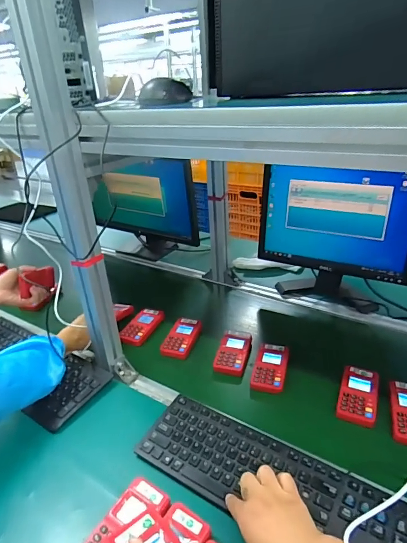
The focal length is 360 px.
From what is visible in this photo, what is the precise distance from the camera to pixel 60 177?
55.5cm

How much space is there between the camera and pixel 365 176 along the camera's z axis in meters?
0.806

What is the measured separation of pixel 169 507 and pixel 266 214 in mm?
692

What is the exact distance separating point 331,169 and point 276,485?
67.5 cm

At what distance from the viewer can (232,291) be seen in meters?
1.039

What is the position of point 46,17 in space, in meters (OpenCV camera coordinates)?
(-0.204, -0.330, 0.469)

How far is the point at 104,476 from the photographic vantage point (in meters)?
0.541

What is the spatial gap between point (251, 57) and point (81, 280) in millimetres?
448

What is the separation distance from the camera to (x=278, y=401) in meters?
0.797

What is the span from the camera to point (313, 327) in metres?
0.921

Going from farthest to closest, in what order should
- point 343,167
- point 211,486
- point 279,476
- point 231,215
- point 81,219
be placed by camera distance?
point 231,215 → point 343,167 → point 81,219 → point 211,486 → point 279,476

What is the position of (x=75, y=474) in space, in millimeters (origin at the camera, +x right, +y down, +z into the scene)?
(-195, 310, 550)

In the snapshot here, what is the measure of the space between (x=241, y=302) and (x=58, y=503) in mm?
645

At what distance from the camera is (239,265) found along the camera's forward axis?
1.120m

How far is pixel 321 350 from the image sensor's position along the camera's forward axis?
91.1cm

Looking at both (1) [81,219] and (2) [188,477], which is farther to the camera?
(1) [81,219]

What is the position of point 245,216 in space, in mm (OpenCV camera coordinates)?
(226, -296, 1938)

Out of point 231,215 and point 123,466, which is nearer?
point 123,466

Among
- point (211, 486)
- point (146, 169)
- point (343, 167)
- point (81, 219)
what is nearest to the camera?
point (211, 486)

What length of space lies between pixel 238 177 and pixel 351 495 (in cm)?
158.7

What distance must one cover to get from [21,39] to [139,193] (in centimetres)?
66.4

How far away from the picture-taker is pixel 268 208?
0.940 m

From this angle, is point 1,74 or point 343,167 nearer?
point 1,74
